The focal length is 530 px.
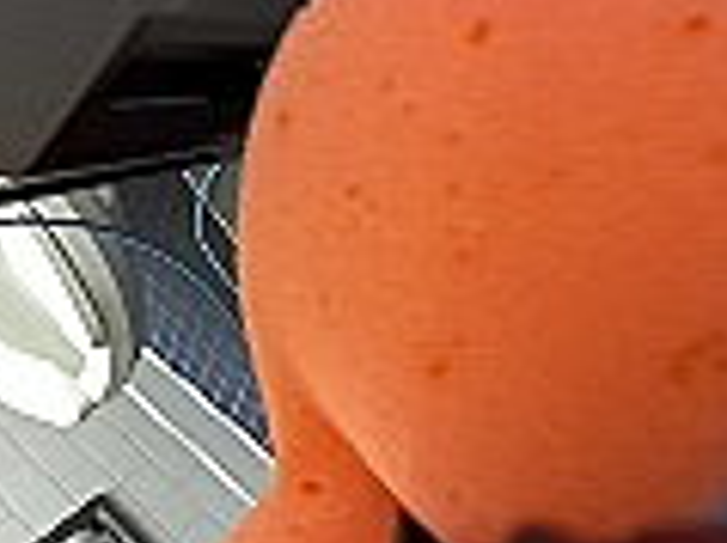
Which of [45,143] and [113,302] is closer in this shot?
[45,143]

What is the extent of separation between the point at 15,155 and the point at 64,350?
639 millimetres

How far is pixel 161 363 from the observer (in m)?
1.144

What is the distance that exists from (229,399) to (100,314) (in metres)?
0.479

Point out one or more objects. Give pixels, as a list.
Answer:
- soft orange-red sponge (552, 265)

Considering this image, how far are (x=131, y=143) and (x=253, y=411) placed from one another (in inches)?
35.74

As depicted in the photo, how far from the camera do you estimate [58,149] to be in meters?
0.179

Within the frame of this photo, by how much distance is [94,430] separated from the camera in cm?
101.6

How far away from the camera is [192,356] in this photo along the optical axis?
1.075 meters

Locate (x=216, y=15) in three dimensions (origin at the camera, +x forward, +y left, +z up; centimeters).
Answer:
(22.7, 6.2, 10.9)

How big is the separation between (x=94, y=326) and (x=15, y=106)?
1.728 feet

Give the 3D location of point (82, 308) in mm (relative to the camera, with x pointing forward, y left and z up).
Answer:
(616, 325, -43)

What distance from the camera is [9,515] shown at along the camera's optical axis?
0.891 m

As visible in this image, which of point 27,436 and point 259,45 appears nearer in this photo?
point 259,45

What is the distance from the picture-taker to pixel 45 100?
16.9 centimetres

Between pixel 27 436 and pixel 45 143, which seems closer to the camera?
pixel 45 143

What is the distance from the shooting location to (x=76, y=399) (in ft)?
2.253

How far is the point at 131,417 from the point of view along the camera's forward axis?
3.466 feet
